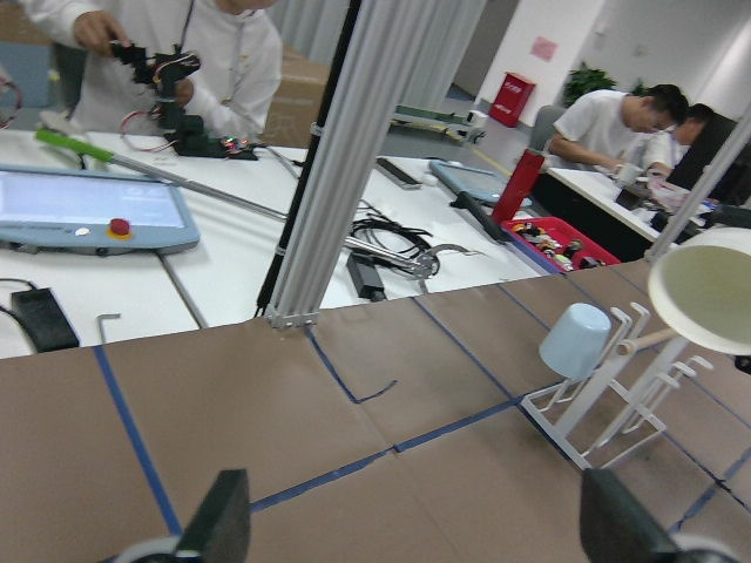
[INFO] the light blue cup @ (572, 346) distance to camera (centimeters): 71.0
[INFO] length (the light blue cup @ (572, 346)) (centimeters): 10.1
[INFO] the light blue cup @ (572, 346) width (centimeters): 6.8
